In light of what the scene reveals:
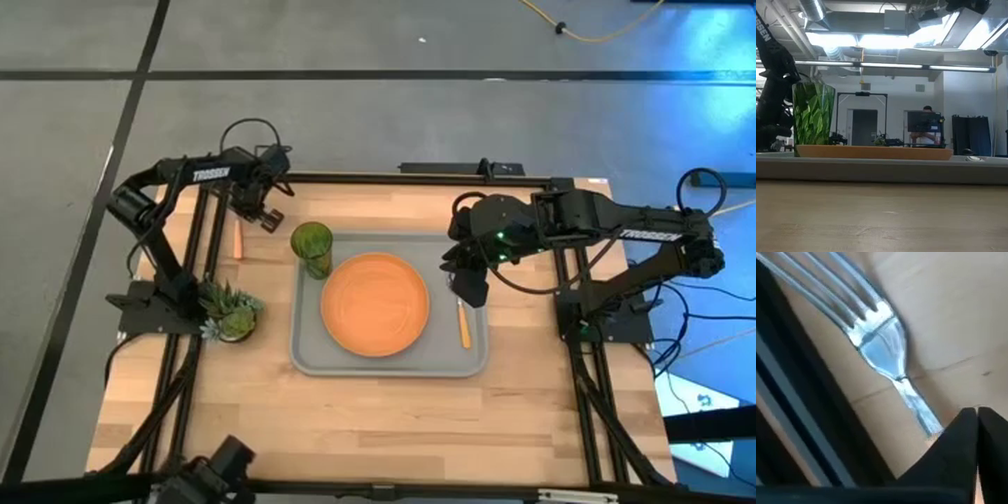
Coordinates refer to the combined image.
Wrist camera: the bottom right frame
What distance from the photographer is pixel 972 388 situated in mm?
117

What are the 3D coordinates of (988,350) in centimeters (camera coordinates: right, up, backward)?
(3.6, 0.9, -10.8)

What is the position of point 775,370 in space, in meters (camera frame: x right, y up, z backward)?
(-0.039, 0.003, -0.134)

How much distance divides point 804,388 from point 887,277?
0.176 ft

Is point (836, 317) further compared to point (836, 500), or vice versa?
point (836, 317)

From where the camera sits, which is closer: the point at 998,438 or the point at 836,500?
the point at 836,500

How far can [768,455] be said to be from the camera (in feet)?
0.581

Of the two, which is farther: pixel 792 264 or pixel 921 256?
pixel 792 264

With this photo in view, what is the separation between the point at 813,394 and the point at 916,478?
8.2cm

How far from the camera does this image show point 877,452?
5.98 inches

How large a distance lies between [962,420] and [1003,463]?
2.2 centimetres

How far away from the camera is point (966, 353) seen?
0.368ft

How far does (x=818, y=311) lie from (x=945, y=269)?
0.056m

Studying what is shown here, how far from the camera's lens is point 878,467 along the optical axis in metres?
0.150

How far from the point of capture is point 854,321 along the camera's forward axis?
0.414 feet

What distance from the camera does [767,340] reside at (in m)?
0.132

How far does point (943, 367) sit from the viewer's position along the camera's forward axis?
11.9 centimetres
